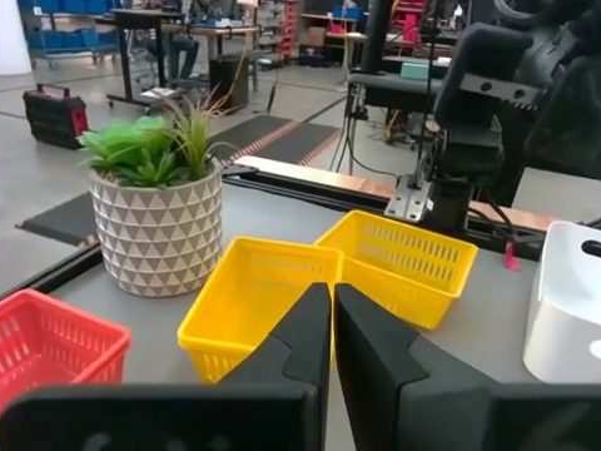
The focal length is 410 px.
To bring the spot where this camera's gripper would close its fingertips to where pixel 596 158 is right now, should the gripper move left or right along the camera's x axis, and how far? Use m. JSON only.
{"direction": "right", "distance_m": 0.146}

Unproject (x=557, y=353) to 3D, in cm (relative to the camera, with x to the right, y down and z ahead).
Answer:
(21.4, 10.7, 33.6)

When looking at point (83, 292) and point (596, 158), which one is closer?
point (596, 158)

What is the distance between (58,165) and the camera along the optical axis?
2.882 metres

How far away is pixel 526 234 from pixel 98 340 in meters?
0.544

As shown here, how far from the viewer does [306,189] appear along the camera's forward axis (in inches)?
27.05

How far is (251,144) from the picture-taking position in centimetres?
336.6

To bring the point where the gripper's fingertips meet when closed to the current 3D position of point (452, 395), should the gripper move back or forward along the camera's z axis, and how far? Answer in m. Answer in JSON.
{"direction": "back", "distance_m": 0.064}

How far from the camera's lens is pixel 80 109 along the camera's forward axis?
3.174 m

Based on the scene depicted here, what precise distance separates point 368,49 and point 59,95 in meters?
3.020

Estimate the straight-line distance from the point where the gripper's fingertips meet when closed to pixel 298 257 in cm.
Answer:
30.1

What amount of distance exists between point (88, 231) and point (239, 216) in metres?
1.868

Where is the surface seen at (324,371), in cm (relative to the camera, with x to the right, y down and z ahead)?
(0.4, 2.3, 6.3)

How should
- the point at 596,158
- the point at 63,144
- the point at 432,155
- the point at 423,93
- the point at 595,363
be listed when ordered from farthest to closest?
the point at 63,144 → the point at 423,93 → the point at 432,155 → the point at 595,363 → the point at 596,158

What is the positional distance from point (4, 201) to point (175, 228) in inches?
102.27

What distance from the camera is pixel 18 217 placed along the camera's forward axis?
2.237m

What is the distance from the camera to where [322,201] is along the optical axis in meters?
0.644

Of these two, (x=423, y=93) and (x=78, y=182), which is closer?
(x=423, y=93)

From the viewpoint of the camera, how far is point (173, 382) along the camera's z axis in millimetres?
334

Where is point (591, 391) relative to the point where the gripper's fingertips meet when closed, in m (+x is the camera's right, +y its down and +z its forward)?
(0.017, -0.006, -0.074)

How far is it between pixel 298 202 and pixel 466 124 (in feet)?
1.292

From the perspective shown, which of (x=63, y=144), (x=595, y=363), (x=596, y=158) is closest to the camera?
(x=596, y=158)

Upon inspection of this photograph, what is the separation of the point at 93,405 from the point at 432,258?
0.470 metres

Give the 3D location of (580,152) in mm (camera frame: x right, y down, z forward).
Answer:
(154, -40, 223)

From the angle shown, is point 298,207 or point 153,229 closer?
point 153,229

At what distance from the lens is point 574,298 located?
462 mm

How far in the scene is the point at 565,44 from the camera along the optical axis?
248 millimetres
